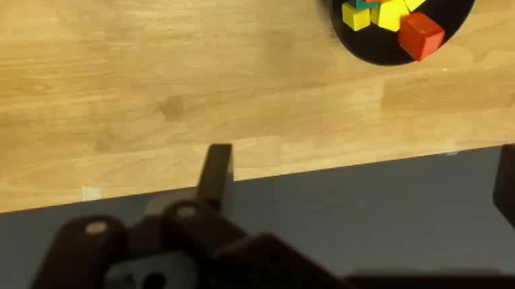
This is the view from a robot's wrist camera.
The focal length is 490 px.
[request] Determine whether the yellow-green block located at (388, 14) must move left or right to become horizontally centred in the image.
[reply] left
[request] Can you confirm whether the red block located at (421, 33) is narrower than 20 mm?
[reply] no
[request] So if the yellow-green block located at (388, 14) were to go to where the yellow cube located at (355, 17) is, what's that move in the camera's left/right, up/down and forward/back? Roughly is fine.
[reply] left 38 mm, down 5 mm, back 5 mm
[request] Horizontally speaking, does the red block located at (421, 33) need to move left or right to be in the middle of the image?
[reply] left
